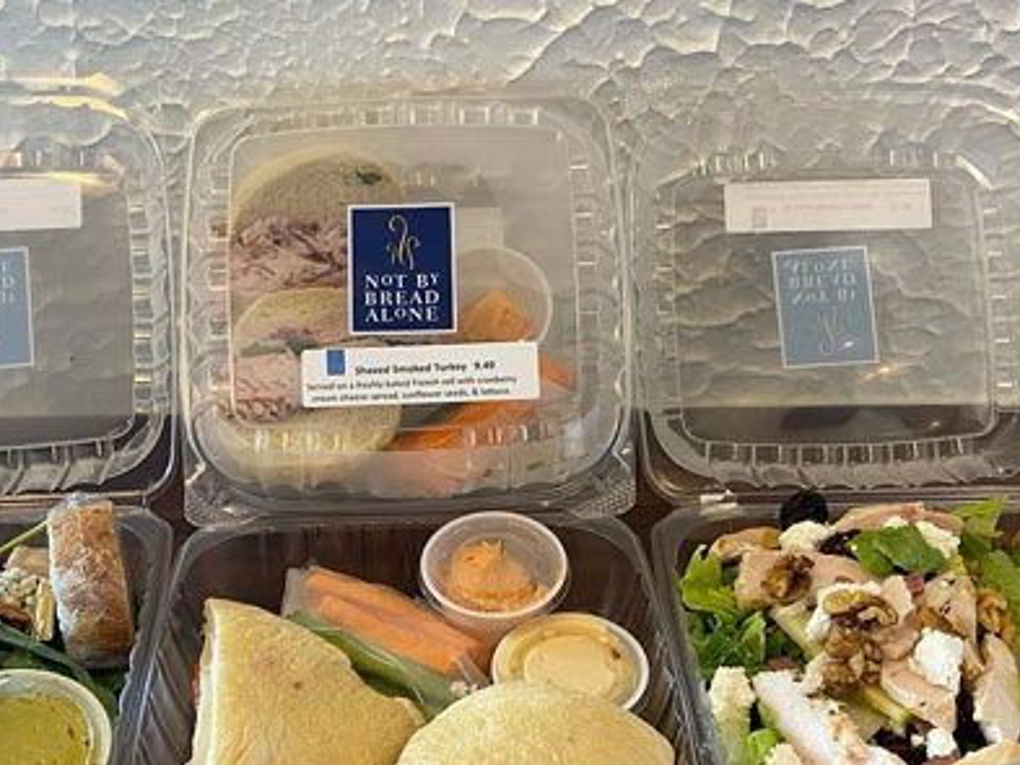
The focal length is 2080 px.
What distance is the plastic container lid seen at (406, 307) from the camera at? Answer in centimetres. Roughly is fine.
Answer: 87 cm.
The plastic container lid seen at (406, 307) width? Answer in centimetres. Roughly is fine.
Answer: 19 cm.
